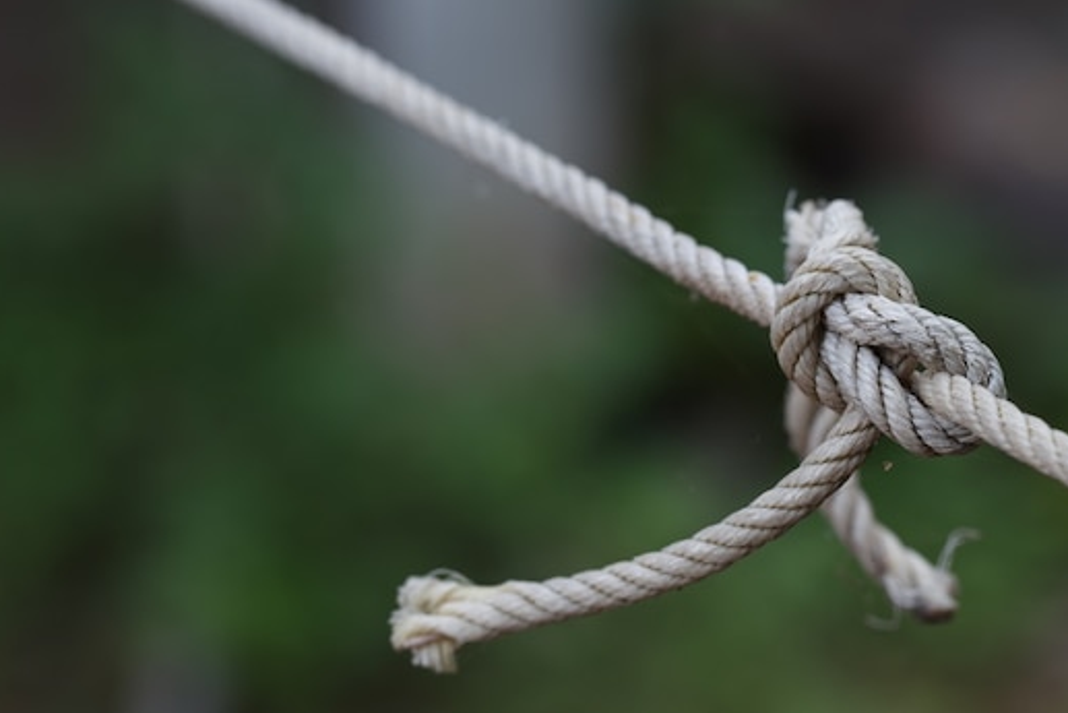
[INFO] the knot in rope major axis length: 0.044 m.
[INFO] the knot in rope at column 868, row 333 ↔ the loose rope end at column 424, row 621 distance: 0.082 m.
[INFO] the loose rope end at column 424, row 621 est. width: 0.014 m.
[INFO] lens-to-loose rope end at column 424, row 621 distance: 0.340 m.
